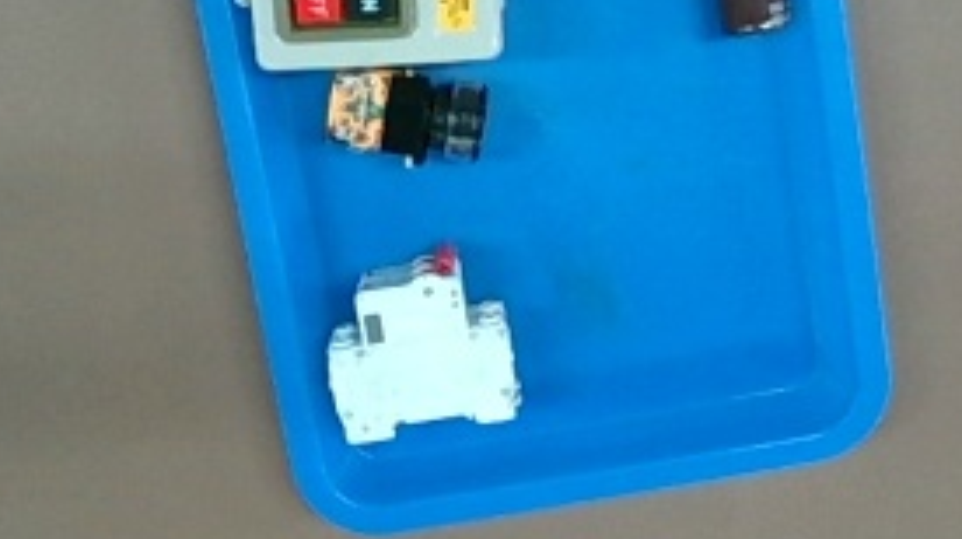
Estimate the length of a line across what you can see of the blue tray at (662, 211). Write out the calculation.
Physical span ~ 26.6 cm
Edge pixels: (227, 166), (848, 61)
Span in pixels = sqrt((848 - 227)**2 + (166 - 61)**2) = 630 px
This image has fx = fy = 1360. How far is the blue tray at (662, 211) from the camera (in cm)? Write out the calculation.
Distance = focal length * physical span / span in pixels = 1360 * 26.6 / 630 = 57.4 cm
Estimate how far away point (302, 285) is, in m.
0.590
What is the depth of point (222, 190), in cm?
60.5
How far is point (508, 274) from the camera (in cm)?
61.2
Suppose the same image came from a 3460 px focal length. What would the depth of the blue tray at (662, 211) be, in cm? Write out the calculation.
Distance = focal length * physical span / span in pixels = 3460 * 26.6 / 630 = 146.1 cm
